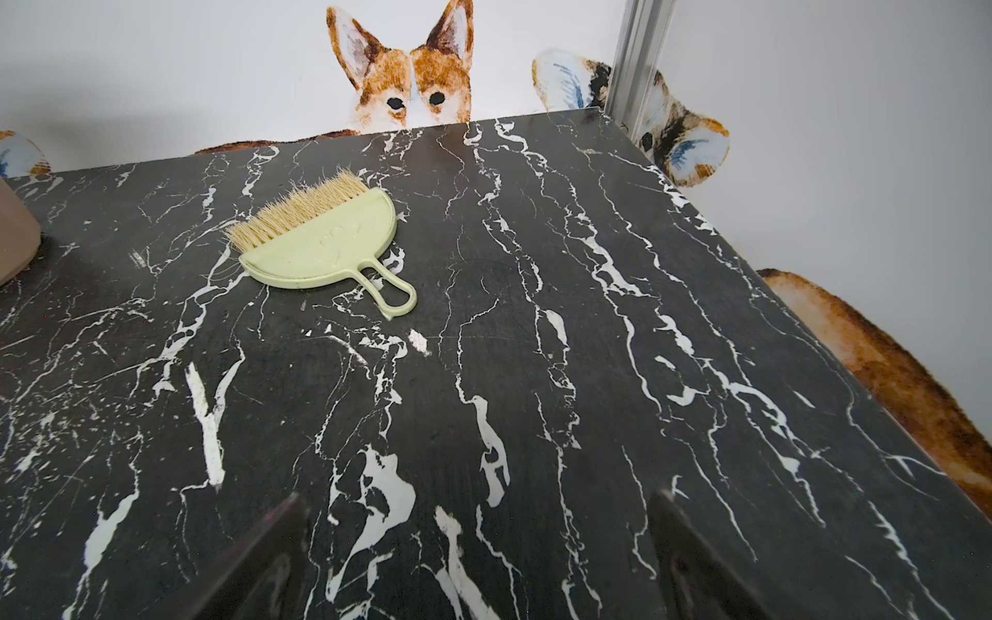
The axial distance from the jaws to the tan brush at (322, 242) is 7 in.
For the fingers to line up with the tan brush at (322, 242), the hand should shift 5 in to the left.
